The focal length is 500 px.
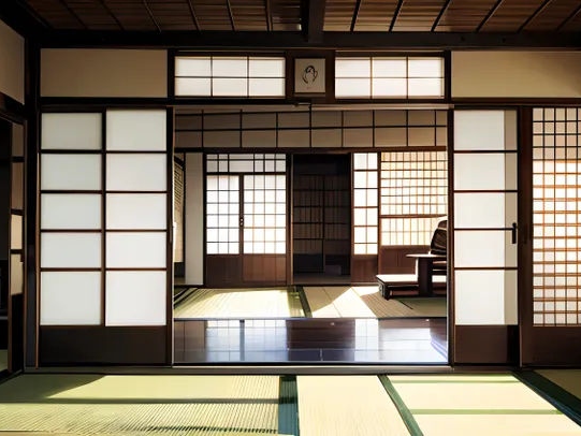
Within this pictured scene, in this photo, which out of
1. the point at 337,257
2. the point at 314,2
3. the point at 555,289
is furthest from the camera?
the point at 337,257

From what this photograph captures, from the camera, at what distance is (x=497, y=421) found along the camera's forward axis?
2.61 m

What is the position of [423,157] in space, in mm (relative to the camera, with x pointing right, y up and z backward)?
(2182, 993, -8154)

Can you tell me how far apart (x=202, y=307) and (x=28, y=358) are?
102 inches

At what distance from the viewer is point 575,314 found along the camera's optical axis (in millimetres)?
3671

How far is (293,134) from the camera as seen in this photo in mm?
7929

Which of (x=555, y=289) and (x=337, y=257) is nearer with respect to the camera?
(x=555, y=289)

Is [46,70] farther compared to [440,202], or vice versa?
[440,202]

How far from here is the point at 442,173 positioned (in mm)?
8173

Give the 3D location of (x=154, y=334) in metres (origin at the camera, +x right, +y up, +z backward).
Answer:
(-1.01, -0.86, -3.76)

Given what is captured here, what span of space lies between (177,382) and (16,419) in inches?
37.8

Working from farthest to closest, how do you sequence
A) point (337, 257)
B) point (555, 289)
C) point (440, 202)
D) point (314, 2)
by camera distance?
1. point (337, 257)
2. point (440, 202)
3. point (555, 289)
4. point (314, 2)

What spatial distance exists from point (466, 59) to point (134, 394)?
10.7 ft

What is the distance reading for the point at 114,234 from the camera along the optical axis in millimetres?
3819

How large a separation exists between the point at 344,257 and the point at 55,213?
7176 mm

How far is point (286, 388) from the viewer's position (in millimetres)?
3185

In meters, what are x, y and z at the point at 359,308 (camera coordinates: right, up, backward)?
(0.83, -1.09, -6.01)

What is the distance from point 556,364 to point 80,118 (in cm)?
398

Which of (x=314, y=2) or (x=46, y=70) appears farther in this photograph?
(x=46, y=70)

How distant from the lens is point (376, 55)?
12.5 feet

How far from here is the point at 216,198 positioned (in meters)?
8.24

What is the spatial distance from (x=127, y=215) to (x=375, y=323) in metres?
2.71

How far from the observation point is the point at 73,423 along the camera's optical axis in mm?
2635
